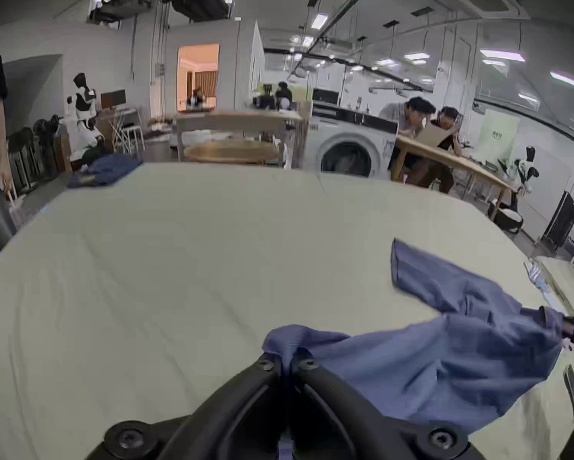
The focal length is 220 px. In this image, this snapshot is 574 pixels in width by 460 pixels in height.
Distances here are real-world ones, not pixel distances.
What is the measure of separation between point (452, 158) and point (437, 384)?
1.773m

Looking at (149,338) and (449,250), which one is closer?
(149,338)

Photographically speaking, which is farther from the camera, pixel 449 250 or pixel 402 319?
pixel 449 250

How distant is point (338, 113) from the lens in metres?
1.153

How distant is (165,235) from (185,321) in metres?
0.217

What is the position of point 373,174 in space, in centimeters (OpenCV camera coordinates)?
(59.3, -38.8, 140.0)

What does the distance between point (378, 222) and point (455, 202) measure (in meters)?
0.731

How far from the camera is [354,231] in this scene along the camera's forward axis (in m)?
0.505

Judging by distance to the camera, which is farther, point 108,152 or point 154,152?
point 154,152

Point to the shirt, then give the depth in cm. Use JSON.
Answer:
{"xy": [432, 364], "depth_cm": 18.4}

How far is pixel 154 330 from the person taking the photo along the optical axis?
23.2 centimetres

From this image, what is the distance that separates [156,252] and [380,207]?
0.624 meters

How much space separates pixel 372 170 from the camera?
4.544 ft

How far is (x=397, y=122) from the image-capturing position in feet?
3.940

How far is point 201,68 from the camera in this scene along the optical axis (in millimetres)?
4606

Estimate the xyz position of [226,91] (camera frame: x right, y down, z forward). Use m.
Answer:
(-1.538, -3.689, 4.905)

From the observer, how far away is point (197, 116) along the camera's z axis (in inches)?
45.55

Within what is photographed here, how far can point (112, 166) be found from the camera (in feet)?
2.109
